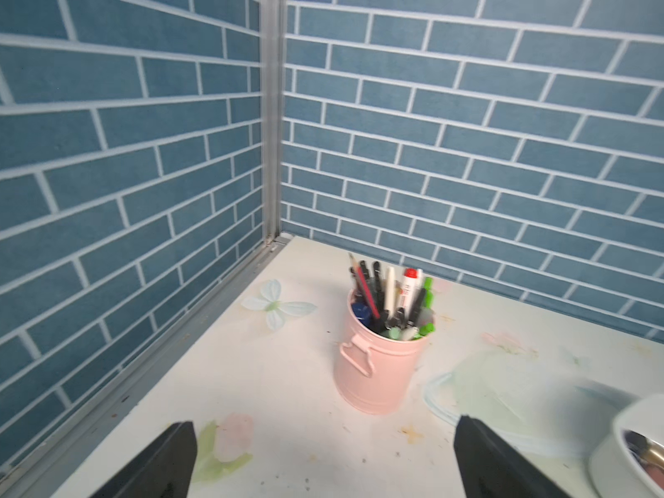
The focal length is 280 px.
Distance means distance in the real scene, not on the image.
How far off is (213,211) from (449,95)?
0.423m

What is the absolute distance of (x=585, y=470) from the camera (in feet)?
0.957

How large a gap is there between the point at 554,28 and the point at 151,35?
19.76 inches

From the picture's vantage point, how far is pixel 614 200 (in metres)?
0.457

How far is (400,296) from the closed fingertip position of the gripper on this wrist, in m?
0.222

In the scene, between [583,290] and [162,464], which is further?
[583,290]

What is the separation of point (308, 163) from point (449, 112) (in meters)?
0.258

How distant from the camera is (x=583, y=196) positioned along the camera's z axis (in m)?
0.467

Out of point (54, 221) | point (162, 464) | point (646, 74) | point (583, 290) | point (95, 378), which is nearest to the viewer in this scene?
point (162, 464)

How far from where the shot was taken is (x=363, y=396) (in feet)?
0.983

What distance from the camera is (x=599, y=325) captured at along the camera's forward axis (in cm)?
54.2

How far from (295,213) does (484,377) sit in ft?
1.443

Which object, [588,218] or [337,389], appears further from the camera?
[588,218]

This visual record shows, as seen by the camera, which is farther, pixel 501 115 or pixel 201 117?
pixel 501 115

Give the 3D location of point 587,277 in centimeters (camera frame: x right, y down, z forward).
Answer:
(46.1, 4.9, 51.6)

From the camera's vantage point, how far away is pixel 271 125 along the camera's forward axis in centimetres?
53.5

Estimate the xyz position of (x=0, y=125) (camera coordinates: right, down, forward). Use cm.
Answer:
(-26.0, -9.1, 21.8)

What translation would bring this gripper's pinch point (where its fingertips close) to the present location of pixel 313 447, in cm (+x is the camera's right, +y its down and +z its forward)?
(-1.6, 13.2, 17.9)

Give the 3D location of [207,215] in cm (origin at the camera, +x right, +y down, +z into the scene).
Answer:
(-21.1, -5.2, 47.0)

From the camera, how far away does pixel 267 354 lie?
357 millimetres

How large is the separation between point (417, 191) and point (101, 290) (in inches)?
19.85

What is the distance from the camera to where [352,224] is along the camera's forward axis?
592mm

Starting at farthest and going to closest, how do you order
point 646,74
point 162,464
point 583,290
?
point 583,290 > point 646,74 > point 162,464

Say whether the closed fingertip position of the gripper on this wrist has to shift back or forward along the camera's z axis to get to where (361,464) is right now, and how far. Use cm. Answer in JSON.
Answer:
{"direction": "forward", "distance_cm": 17.3}

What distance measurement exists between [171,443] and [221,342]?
0.312 m

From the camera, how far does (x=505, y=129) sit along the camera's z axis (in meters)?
0.459

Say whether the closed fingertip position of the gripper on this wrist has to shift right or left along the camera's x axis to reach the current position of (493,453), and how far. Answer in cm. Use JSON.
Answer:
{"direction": "right", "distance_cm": 4.5}
